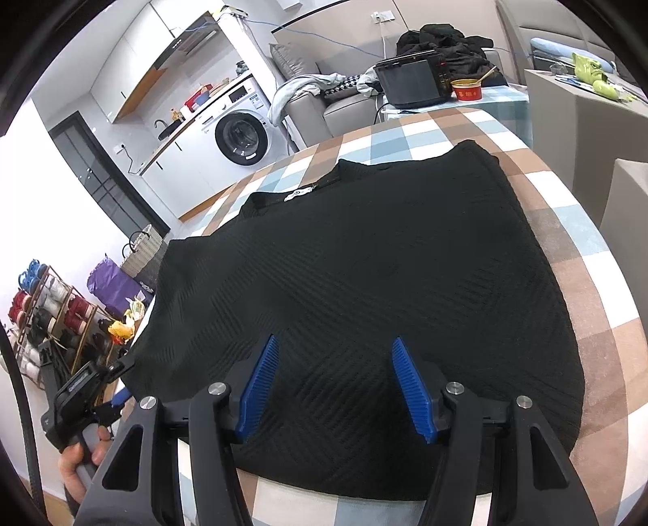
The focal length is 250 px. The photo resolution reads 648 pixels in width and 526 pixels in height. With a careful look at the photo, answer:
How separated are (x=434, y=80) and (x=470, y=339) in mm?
960

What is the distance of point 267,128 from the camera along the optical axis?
1708 millimetres

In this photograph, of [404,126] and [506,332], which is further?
[404,126]

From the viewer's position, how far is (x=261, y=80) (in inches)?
56.16

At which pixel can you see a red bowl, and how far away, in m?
(468, 89), 0.604 m

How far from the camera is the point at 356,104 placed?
129.0 cm

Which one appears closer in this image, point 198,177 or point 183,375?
point 183,375

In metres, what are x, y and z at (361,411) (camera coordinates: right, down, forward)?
(0.017, 0.079, 0.131)

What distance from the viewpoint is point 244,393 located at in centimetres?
7.4

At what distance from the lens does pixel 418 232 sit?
20.1cm

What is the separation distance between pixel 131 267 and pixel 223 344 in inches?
67.86

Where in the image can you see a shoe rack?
(38, 303)

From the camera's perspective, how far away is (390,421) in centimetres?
12.1

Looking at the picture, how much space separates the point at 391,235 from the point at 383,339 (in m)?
0.097

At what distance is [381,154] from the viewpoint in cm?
36.9

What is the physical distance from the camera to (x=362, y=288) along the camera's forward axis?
0.191 meters

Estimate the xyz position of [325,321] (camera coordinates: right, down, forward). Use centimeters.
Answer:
(-0.6, 3.3, 18.5)

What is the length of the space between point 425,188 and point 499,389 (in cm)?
19.6

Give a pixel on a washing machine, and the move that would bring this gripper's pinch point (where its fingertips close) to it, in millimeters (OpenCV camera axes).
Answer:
(239, 138), offset (-836, -1279, 1716)

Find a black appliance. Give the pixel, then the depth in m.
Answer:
(413, 83), 0.676 m

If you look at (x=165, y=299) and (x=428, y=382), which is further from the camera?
(x=165, y=299)
